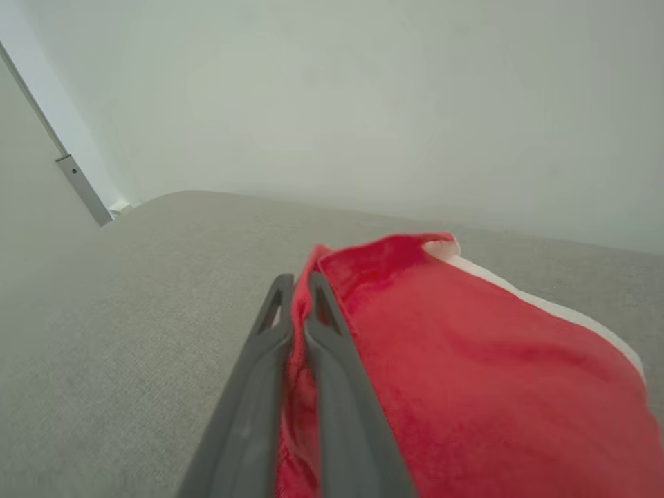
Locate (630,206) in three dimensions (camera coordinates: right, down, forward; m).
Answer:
(0.317, -0.045, 0.374)

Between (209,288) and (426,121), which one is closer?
(209,288)

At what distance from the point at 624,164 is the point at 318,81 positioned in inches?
14.83

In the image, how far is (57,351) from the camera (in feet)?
1.01

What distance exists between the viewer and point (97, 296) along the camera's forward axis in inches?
15.04

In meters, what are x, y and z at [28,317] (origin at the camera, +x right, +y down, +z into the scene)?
(-0.378, 0.085, 0.385)

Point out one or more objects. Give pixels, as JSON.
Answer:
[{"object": "red shorts", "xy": [491, 387]}]

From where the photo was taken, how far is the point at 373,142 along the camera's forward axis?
1.640 feet

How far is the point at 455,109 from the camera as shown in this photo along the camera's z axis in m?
0.42

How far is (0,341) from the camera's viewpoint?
35.5 cm

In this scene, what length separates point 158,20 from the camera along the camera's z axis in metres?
0.56

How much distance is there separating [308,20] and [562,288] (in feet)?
1.43

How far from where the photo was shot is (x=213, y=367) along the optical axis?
237mm

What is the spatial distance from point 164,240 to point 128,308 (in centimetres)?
16.4

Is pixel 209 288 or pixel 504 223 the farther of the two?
pixel 504 223

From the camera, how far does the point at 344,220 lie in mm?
398

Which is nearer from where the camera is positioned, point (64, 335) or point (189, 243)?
point (64, 335)

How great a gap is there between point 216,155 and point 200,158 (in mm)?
49
